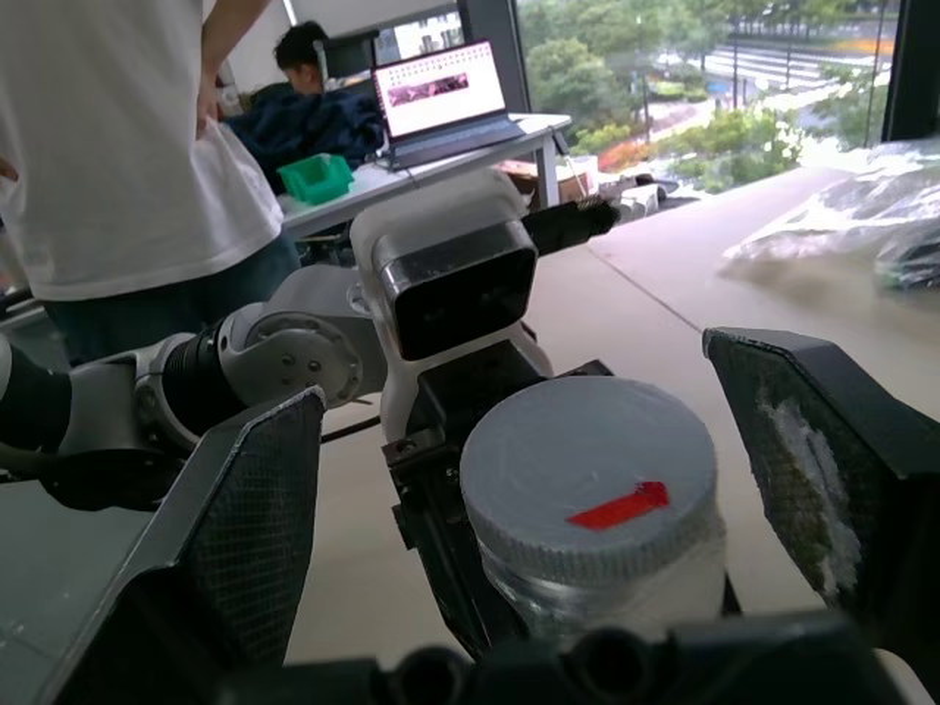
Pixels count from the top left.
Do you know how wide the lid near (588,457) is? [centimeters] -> 3.9 cm.
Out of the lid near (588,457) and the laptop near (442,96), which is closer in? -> The lid.
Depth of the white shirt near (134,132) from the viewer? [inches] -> 34.7 in.
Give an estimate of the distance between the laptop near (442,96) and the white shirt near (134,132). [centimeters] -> 83.9 cm.
